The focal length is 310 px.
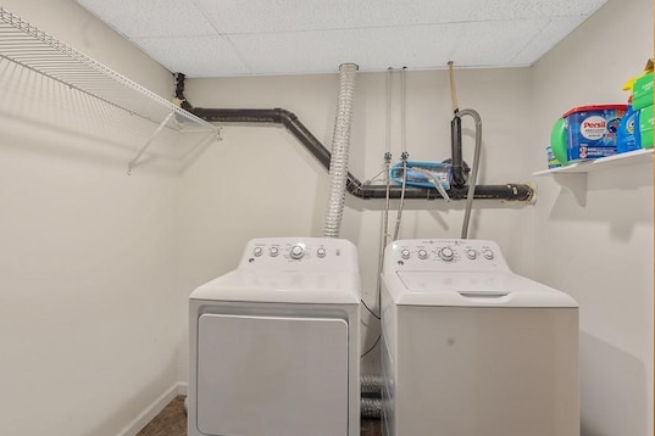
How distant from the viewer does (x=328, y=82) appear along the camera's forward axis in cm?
225

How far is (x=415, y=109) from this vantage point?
7.23 ft

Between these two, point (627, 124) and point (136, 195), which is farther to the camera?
point (136, 195)

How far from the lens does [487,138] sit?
84.9 inches

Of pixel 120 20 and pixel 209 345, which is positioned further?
pixel 120 20

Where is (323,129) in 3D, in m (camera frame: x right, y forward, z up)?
(-0.02, 2.27, 0.65)

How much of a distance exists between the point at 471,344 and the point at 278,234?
4.84 ft

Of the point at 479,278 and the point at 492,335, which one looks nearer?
the point at 492,335

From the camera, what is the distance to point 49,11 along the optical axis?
141cm

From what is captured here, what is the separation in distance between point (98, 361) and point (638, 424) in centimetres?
255

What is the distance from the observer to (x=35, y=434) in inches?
54.6

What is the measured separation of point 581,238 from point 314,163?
1659mm

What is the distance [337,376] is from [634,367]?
127 centimetres

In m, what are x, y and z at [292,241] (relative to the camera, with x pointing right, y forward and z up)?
(-0.20, 1.84, -0.14)

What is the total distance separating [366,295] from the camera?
2.23 m

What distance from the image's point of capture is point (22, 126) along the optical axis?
1.31 meters

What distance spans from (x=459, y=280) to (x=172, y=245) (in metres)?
1.97

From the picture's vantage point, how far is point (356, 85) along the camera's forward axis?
7.34 feet

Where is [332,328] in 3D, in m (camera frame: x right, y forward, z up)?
(0.02, 1.25, -0.44)

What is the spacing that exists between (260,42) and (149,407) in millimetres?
2415

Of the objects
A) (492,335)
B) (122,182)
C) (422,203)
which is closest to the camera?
(492,335)

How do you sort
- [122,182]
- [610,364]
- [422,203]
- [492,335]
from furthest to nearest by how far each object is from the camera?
[422,203]
[122,182]
[610,364]
[492,335]

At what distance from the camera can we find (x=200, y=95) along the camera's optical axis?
2369 millimetres
